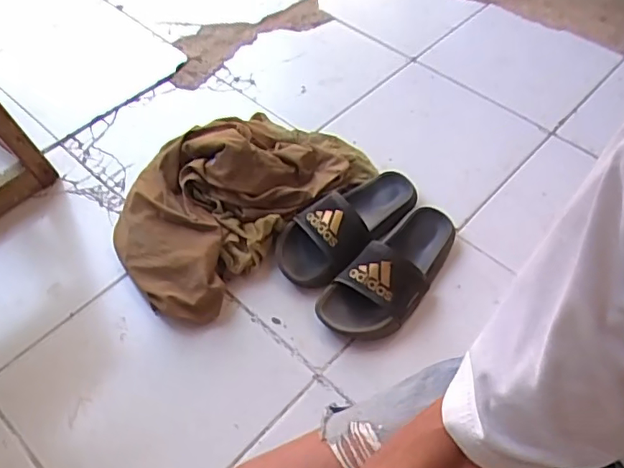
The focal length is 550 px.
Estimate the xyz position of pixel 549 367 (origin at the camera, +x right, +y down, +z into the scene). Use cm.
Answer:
(11.8, 6.6, 27.1)

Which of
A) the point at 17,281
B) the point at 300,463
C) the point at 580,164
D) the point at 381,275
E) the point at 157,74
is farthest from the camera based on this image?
the point at 157,74

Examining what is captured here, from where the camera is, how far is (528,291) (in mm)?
302

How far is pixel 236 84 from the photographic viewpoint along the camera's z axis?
1.11 metres

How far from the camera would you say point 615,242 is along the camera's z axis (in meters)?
0.24

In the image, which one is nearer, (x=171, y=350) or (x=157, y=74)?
(x=171, y=350)

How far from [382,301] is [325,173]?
25.2 centimetres

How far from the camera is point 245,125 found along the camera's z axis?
0.87 metres

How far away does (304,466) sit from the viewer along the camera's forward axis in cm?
42.1

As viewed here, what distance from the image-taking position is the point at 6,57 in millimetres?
1347

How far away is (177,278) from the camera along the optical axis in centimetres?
76.9

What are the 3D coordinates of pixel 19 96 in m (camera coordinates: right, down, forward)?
(-0.758, -0.356, 1.411)

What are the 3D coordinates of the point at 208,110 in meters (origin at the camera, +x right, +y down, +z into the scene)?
(-0.210, -0.252, 1.109)

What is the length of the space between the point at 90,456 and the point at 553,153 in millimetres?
880

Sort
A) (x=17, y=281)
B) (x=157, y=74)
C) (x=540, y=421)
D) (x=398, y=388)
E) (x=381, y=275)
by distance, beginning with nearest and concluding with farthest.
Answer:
(x=540, y=421), (x=398, y=388), (x=381, y=275), (x=17, y=281), (x=157, y=74)

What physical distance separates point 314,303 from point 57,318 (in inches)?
14.57

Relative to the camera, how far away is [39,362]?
0.74m

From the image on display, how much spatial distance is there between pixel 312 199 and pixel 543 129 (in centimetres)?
47.2

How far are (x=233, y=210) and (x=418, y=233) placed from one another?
28.2cm

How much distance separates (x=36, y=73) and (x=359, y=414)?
1.28 m

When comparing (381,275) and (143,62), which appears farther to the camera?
(143,62)

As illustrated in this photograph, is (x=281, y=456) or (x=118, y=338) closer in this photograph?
(x=281, y=456)

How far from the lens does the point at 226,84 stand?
3.653 ft
